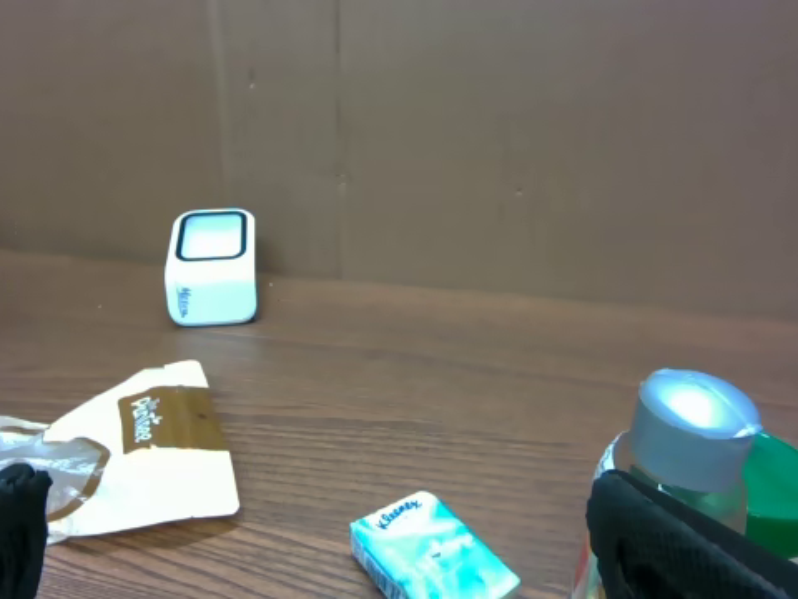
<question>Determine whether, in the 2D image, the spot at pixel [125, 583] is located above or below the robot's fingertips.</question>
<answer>The spot at pixel [125, 583] appears below the robot's fingertips in the 2D image.</answer>
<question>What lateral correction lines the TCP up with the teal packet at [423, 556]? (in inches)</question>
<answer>Approximately 1.8 inches right.</answer>
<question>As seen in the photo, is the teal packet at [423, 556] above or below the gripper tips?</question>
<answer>The teal packet at [423, 556] appears below the gripper tips in the photo.</answer>
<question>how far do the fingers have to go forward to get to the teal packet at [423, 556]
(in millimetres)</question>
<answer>The teal packet at [423, 556] is 117 millimetres ahead.</answer>
